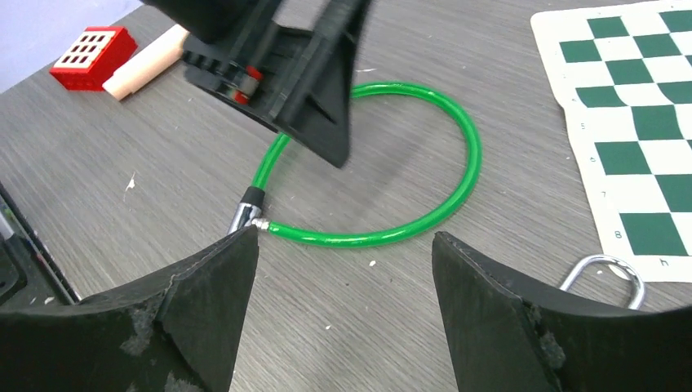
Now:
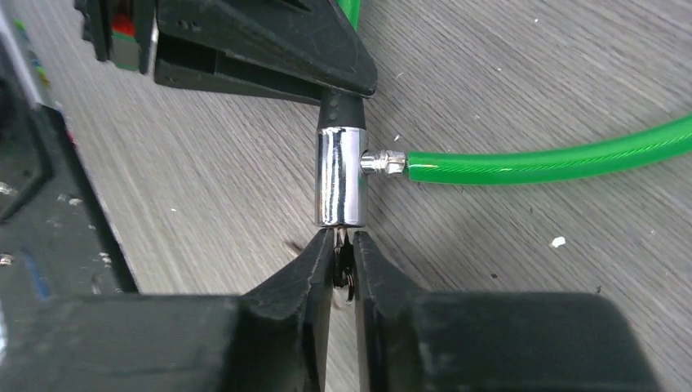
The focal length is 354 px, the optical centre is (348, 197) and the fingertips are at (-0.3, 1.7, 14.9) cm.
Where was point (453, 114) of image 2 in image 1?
[319, 213]
